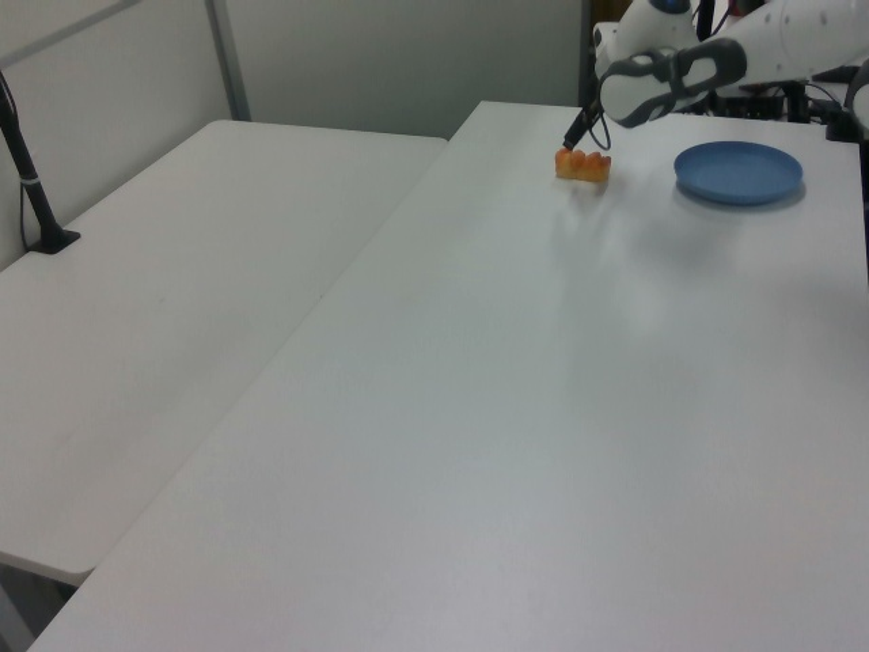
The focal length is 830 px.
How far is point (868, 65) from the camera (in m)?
0.934
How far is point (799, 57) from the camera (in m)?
1.026
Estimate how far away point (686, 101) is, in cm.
126.5
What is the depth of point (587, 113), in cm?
144.4
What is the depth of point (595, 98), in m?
1.421
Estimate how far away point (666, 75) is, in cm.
115.8
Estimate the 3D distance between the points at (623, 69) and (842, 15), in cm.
32.6
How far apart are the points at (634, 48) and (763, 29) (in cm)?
26.4
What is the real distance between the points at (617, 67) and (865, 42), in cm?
35.8
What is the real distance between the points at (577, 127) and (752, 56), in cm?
41.8
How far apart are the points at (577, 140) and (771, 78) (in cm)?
43.0
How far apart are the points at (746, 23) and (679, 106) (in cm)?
20.6
